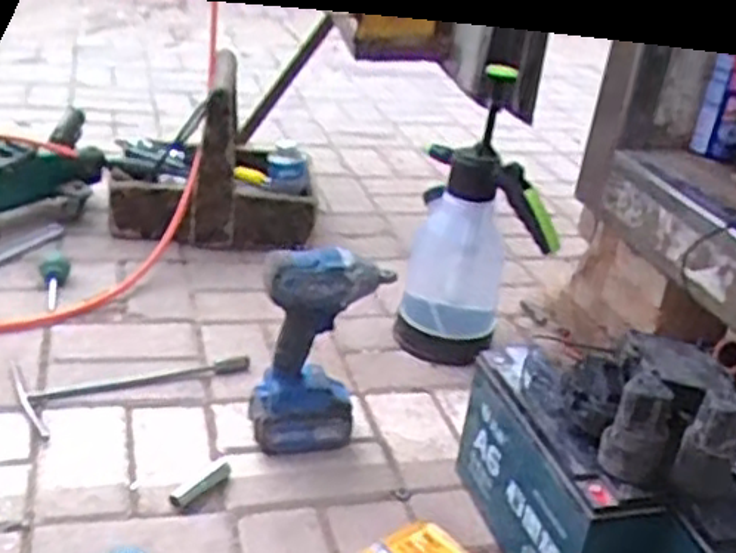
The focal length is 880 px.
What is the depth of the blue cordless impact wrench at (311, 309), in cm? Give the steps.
Edges: (333, 246), (308, 452)
Real size parallel to the image plane ≈ 23.6 cm
Apparent size = sqrt((333 - 308)^2 + (452 - 246)^2) = 208 px
Depth = focal length * real size / apparent size = 880 * 23.6 / 208 = 99.8 cm
